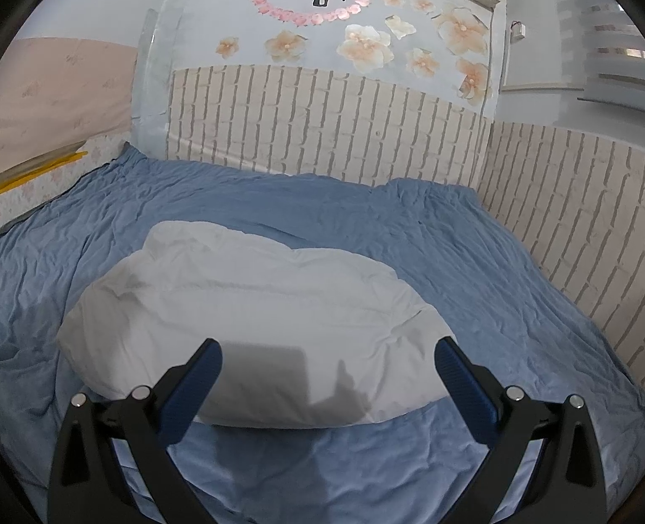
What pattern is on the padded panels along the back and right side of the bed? They have rows of short vertical grey stripes on a pale beige background.
Between the spot at pixel (483, 203) and the blue bed seen at (494, 256), which is at greater depth? The spot at pixel (483, 203)
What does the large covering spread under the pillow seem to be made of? It seems to be made of soft, wrinkled fabric.
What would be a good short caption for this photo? A robot gripper reaches toward a pillow lying on a bed.
i need the depth for the spot at pixel (264, 127)
Use mm. 1210 millimetres
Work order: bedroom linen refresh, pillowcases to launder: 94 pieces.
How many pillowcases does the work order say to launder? The work order says to launder 94 pieces.
